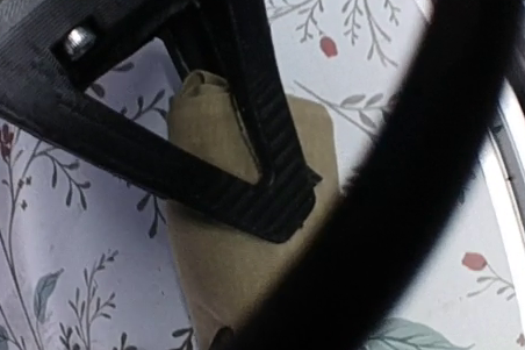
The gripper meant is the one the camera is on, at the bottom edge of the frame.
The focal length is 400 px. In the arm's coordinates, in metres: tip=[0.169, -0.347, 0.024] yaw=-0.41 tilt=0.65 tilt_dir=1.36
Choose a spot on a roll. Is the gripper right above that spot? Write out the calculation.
Roll: at (208, 261)
Going straight down, the gripper lands at: (285, 321)
Offset right in the image ≈ -0.014 m
Offset up in the image ≈ 0.024 m
Image right, in the arm's axes = (cos(yaw), sin(yaw)) = (cos(-0.41), sin(-0.41)) = (0.917, -0.399)
Image up, in the arm's axes = (-sin(yaw), cos(yaw)) = (0.399, 0.917)
Move = offset right × image right + offset up × image up = -0.014 × (0.917, -0.399) + 0.024 × (0.399, 0.917) = (-0.003, 0.028) m
New position = tip + move = (0.169, -0.347) + (-0.003, 0.028) = (0.166, -0.319) m
Distance to move = √((-0.003)² + 0.028²) = 0.028 m
Lined up (within 0.02 m)? 0.028 ≥ 0.02, so no
